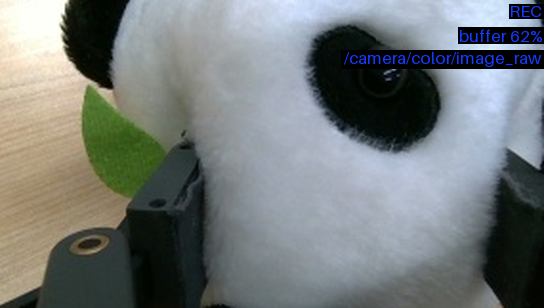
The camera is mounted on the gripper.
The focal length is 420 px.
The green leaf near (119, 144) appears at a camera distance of 4.4 in.
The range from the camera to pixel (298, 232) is 2.7 in.
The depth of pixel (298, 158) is 2.7 in.
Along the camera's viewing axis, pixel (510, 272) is 2.6 in out.
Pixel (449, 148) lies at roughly 2.7 in from the camera.
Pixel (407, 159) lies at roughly 2.7 in from the camera.
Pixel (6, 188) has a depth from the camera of 5.8 in.
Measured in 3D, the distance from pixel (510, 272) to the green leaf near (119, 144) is 3.8 in.
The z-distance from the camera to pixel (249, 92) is 2.8 in.
